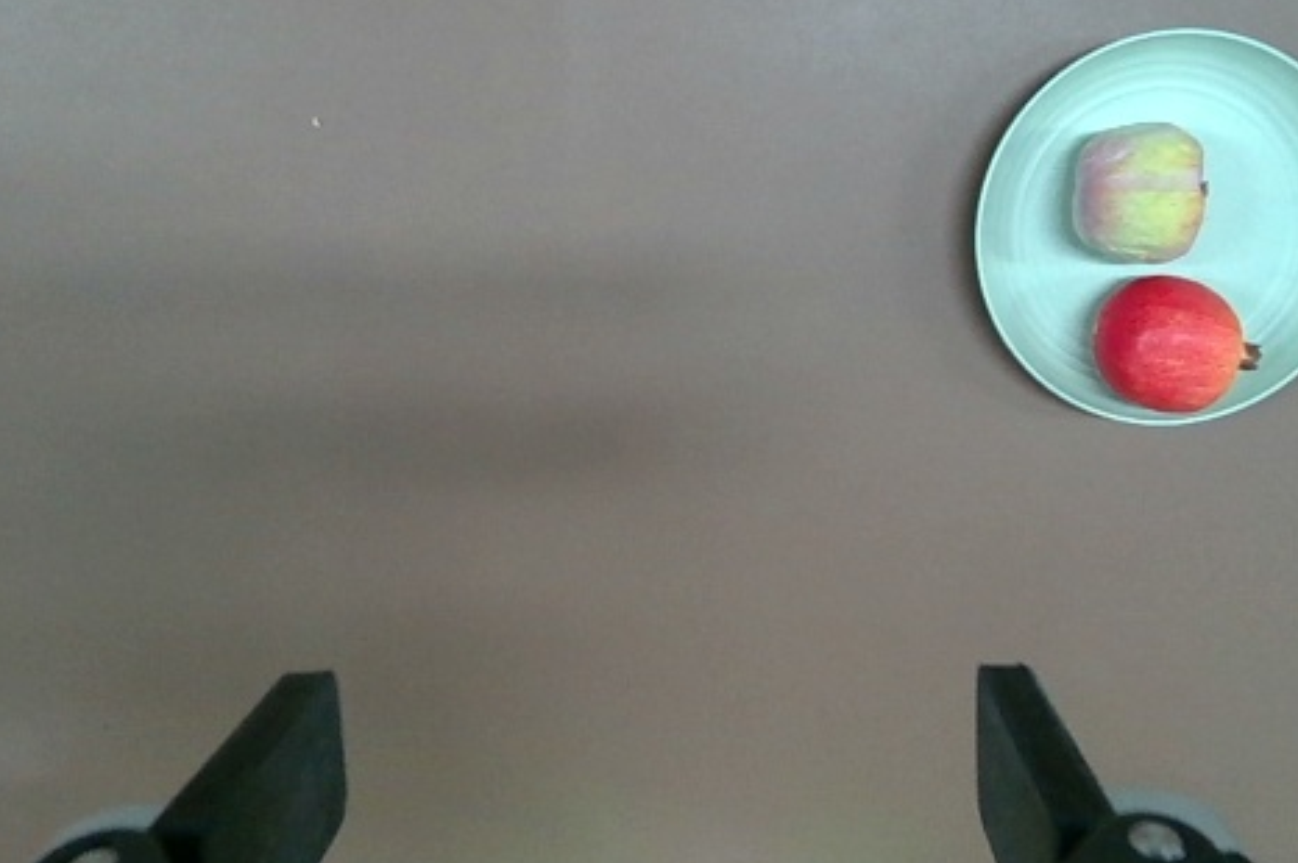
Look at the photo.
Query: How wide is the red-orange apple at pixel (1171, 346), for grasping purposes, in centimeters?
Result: Roughly 7.8 centimeters
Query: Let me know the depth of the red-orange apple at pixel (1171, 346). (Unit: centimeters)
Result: Roughly 57.7 centimeters
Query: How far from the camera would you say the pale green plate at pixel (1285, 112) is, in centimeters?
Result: Roughly 61.4 centimeters
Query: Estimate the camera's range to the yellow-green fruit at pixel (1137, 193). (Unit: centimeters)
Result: Roughly 55.6 centimeters
